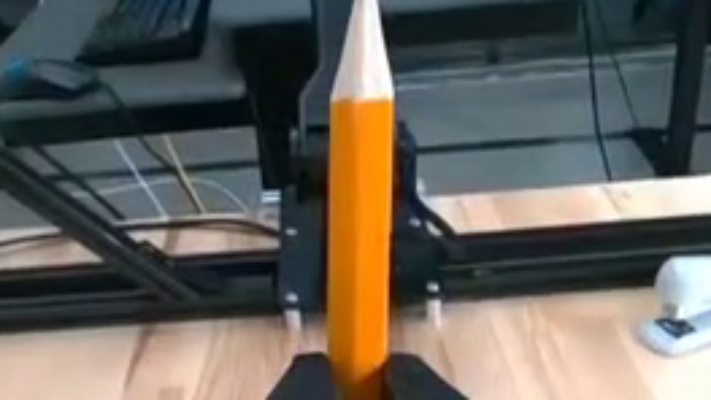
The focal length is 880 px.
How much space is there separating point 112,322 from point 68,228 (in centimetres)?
8.4

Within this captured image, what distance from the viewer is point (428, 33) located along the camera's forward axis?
3.282 feet

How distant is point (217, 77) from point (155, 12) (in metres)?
0.215

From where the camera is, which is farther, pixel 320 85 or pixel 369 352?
pixel 320 85

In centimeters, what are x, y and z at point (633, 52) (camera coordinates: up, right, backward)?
(61.8, 116.4, -384.2)

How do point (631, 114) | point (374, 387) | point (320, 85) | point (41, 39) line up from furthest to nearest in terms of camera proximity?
point (631, 114) → point (41, 39) → point (320, 85) → point (374, 387)

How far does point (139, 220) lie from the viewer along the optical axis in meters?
0.826

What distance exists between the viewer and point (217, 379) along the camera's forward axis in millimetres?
607

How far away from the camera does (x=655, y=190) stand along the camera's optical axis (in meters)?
0.838

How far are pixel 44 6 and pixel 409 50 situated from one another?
2.176 ft

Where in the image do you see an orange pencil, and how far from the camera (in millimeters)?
(363, 271), 99 millimeters

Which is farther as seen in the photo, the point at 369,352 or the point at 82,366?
the point at 82,366

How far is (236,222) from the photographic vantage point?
0.814 metres

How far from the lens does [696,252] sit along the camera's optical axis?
715 millimetres

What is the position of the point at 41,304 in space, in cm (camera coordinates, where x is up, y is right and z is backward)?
(-8.4, -25.3, -68.3)

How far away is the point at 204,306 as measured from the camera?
673mm

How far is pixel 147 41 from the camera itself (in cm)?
107.9

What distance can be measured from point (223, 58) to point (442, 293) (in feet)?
1.704
